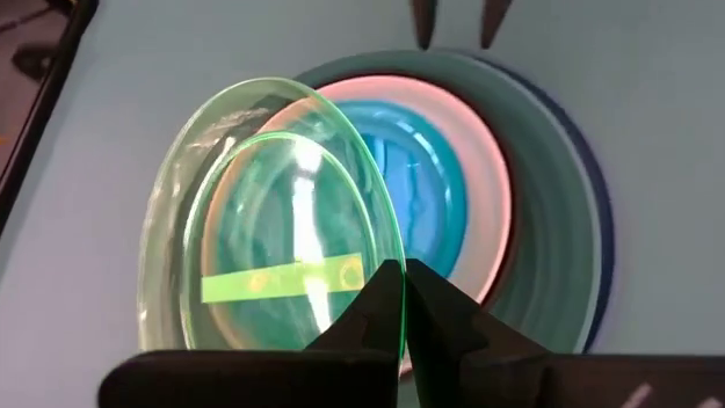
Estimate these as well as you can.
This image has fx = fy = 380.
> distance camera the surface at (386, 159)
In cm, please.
22.8
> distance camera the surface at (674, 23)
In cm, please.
22.3
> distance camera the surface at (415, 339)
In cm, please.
8.5
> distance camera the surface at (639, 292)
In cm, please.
18.3
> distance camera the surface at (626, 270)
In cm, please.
18.8
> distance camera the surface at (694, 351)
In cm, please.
16.9
